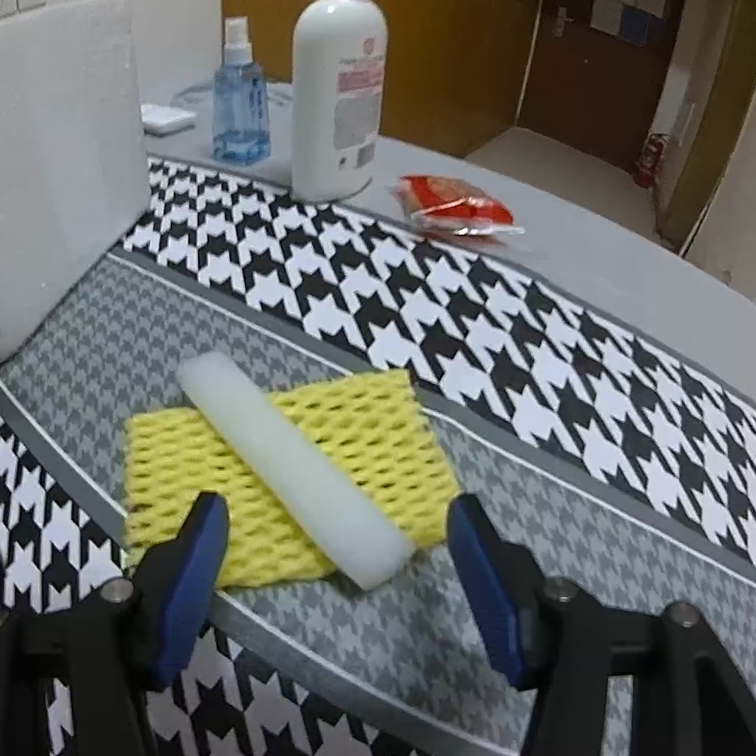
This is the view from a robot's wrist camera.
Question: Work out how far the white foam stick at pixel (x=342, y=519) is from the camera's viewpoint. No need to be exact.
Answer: ~13 centimetres

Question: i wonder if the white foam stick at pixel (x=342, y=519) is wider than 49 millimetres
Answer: no

